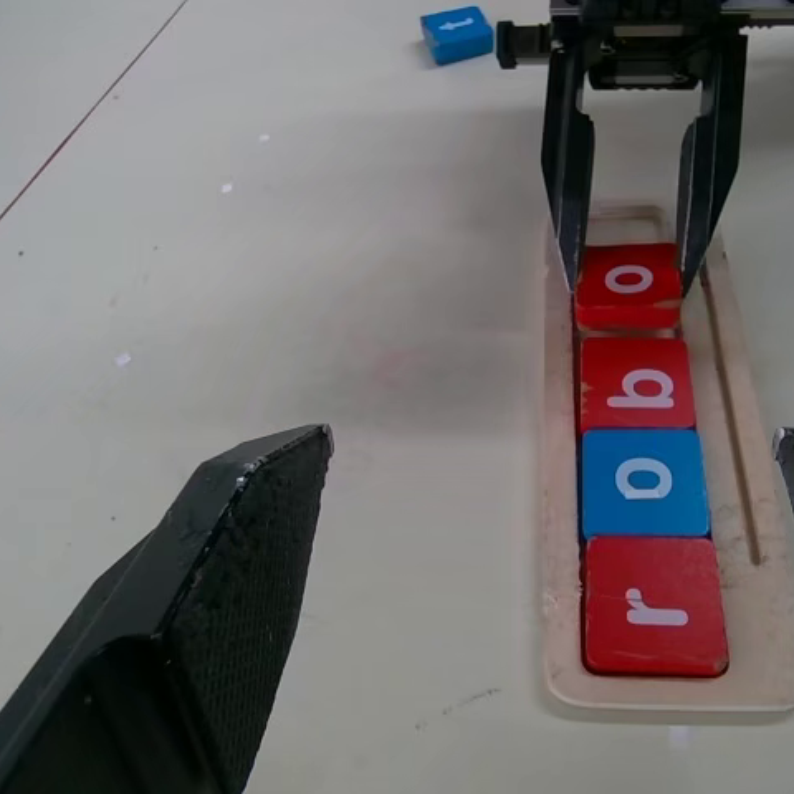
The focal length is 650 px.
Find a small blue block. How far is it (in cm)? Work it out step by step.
Location: (644, 475)
Endpoints: (583, 484), (703, 484)
Apparent size = 703 - 583 = 120 px
Physical size ~ 3.0 cm
Depth = focal length * physical size / apparent size = 650 * 3.0 / 120 = 16.2 cm
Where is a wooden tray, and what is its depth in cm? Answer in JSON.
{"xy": [768, 679], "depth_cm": 14.0}
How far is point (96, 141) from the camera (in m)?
0.304
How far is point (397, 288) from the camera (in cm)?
22.8
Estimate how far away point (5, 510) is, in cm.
19.2
